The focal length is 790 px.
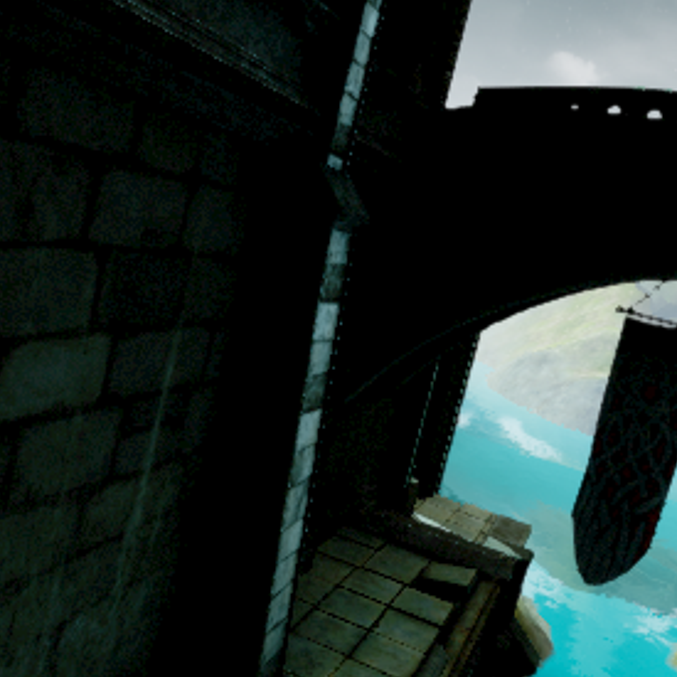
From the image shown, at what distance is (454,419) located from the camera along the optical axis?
19697 millimetres

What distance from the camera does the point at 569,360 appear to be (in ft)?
220

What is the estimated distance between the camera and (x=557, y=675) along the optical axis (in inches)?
918

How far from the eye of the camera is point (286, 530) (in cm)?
819

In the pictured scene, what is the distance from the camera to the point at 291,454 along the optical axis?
7.86m

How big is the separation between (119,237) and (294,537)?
159 inches

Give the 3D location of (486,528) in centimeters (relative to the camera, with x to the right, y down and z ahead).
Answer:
(346, 436, 1824)

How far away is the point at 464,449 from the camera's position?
57.8 m

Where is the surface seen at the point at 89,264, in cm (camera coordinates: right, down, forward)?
(-169, -52, 552)

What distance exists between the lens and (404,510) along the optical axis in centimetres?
1665

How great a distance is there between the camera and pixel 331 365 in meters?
8.38

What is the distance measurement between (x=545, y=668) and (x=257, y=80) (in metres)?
21.6

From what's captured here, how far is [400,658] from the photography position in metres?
9.86

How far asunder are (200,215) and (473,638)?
24.6 feet

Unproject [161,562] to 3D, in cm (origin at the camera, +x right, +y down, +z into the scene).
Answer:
(-166, 211, 770)
